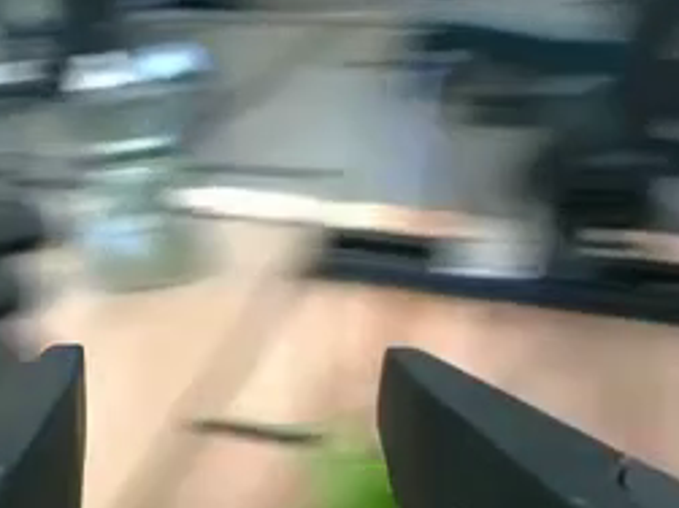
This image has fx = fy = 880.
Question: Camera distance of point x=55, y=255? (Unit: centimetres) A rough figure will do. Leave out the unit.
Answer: 45

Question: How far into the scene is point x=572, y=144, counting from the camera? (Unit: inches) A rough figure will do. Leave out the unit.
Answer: 27

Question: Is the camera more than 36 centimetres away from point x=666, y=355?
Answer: yes

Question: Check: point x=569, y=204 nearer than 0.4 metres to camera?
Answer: no

